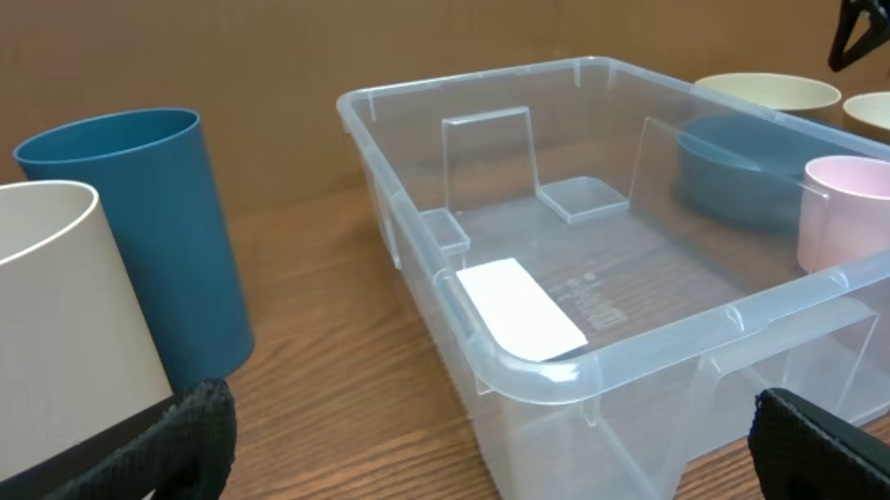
The white cup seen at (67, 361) is where the dark blue bowl seen at (746, 155) needs to go. Does it have to move closer to the camera or farther from the camera? -> closer
In this photo, is the gripper on the right or the left side of the dark blue bowl seen at (746, 155)? -> left
If the white cup stays put, which way does the dark blue bowl seen at (746, 155) go to reach it, right or left? -> left
Image-space vertical direction needed to move the white cup onto the dark blue bowl seen at (746, 155): up or down? -> up
